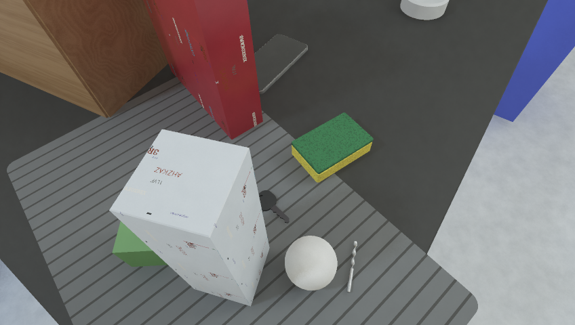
How far from the camera would you say the phone located at (x=276, y=59) is in millimeters? Reply in plain English. Answer: By my estimate, the phone located at (x=276, y=59) is 578mm from the camera.
Give the depth of the spot at pixel (x=224, y=289) relative to the camera. Answer in millimeters. Reply in plain English. Answer: The estimated depth of the spot at pixel (x=224, y=289) from the camera is 314mm.
From the camera's point of view, which is nearer: the sponge located at (x=331, y=146) or the box located at (x=199, y=213)? Reply in plain English. Answer: Between the sponge located at (x=331, y=146) and the box located at (x=199, y=213), the one closer to the camera is the box.
Distance from the phone located at (x=276, y=59) to the sponge located at (x=331, y=146) in millimeters? Reply in plain English. Answer: A straight line from the sponge located at (x=331, y=146) to the phone located at (x=276, y=59) would be 228mm long.
